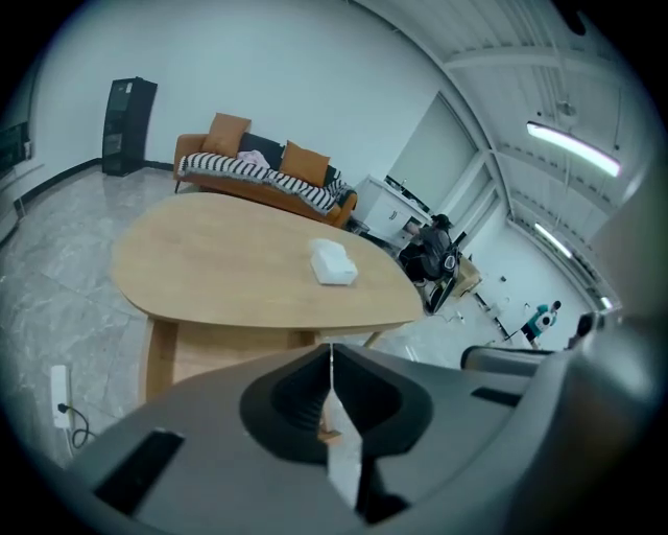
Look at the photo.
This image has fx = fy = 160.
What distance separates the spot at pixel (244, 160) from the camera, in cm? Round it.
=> Estimated at 126 cm.
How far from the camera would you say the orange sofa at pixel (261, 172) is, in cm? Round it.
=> I'd estimate 121 cm.
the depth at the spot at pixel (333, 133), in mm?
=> Approximately 1513 mm.
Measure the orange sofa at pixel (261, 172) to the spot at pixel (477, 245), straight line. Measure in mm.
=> Roughly 5381 mm.
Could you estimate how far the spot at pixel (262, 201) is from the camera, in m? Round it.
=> 1.29 m.
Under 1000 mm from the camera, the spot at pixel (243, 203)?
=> yes
